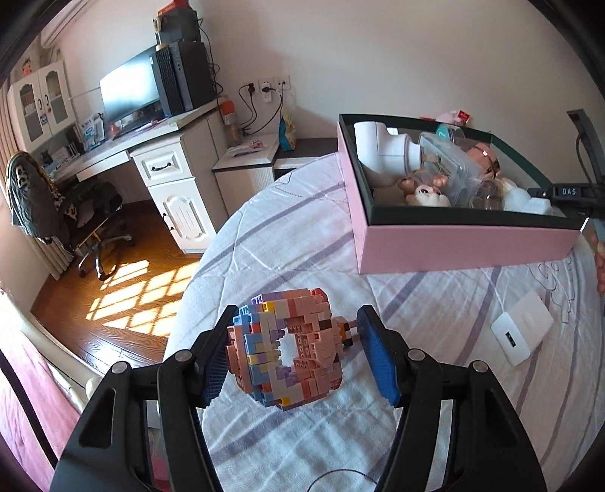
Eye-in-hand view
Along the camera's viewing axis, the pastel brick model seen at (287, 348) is 5.0 inches out.
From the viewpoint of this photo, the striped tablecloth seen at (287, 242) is 7.5 inches away.
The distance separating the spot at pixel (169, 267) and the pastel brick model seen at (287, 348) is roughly 50.6 inches.
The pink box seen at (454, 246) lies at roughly 5.5 inches from the camera.
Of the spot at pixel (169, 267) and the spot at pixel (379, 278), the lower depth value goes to the spot at pixel (379, 278).
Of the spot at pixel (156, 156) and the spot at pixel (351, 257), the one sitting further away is the spot at pixel (156, 156).
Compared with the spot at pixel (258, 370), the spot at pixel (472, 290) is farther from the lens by 2.5 inches.
